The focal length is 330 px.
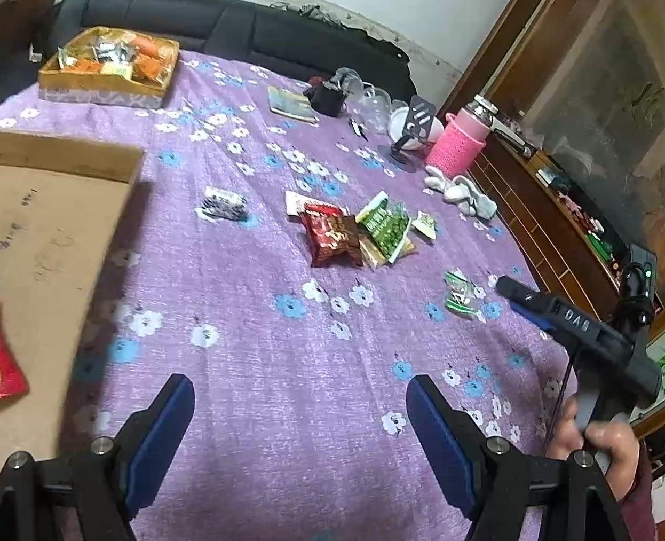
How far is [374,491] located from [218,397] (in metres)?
0.116

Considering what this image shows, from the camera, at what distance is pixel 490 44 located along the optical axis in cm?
125.5

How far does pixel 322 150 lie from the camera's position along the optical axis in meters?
0.445

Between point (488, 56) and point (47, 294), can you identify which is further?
point (488, 56)

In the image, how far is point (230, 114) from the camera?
1.304 feet

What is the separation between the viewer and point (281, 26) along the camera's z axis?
3.780 ft

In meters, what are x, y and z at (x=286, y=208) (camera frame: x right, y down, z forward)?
(-0.044, -0.061, 0.315)

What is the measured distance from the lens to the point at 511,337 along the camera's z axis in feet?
1.178

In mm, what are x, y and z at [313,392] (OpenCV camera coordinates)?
(-12, 80, 206)

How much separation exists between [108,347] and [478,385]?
1.004ft

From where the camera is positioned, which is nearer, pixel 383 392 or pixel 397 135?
pixel 383 392

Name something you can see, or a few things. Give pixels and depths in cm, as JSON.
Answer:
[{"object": "pink cup", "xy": [457, 142], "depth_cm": 53.7}, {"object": "shallow cardboard tray", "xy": [59, 153], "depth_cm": 20.3}, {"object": "dark red packet", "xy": [331, 238], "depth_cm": 28.4}, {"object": "small green packet", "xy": [459, 297], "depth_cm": 35.7}, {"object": "small black-and-white packet", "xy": [224, 204], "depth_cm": 26.3}, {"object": "black sofa", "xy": [230, 25], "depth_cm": 106.4}]

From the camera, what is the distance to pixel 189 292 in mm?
211

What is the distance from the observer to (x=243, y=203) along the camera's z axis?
10.76 inches

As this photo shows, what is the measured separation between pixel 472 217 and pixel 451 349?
0.313 m

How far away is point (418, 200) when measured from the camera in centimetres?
47.4

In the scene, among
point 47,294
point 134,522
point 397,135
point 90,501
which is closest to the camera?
point 90,501

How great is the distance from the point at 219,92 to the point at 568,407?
1.916 feet
